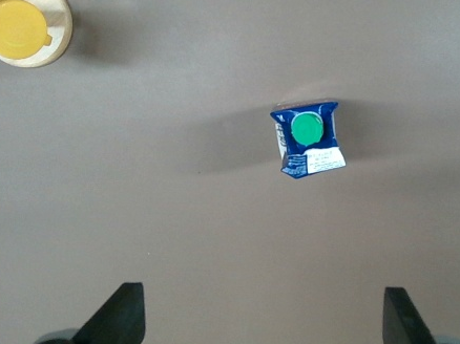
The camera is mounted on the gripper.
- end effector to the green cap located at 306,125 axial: 25 centimetres.
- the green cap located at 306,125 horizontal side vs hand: Right.
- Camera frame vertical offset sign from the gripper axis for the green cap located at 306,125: Up.
